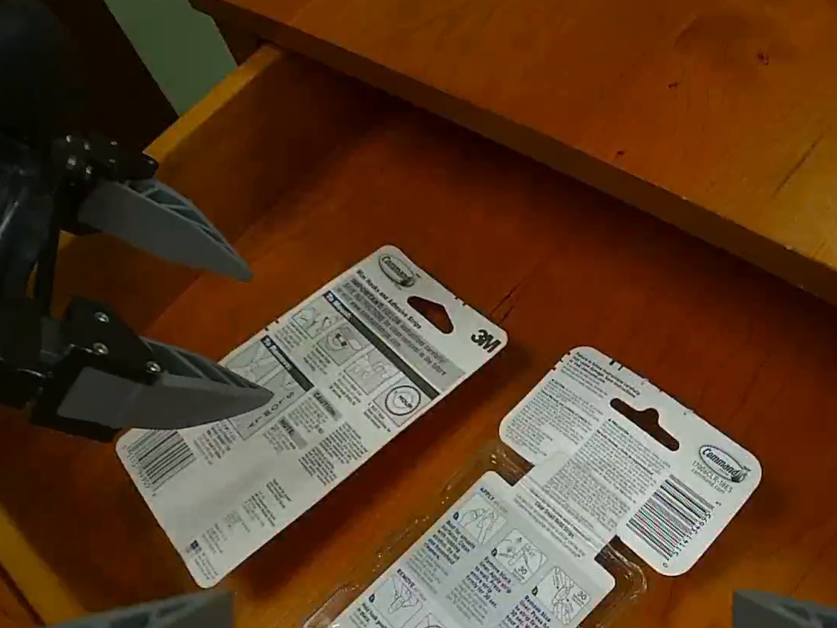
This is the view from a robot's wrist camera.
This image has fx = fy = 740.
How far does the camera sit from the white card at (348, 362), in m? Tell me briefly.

The depth of the white card at (348, 362) is 0.348 metres.

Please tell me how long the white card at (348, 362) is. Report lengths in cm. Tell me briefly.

The object referred to as the white card at (348, 362) is roughly 17.0 centimetres long.

